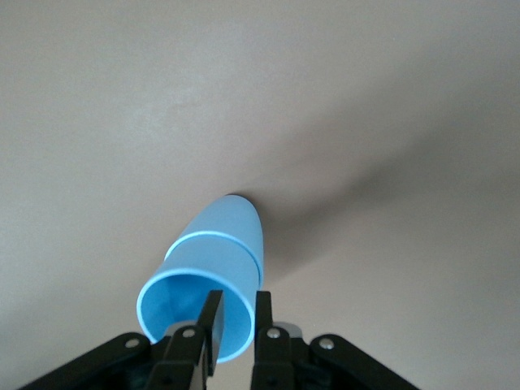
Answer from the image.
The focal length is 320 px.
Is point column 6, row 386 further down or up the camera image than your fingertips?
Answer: down
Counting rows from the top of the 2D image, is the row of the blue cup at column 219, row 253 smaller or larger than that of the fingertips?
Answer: smaller
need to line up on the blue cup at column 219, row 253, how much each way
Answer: left: 0.6 in / up: 0.9 in
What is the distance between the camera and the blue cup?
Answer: 7.4 in
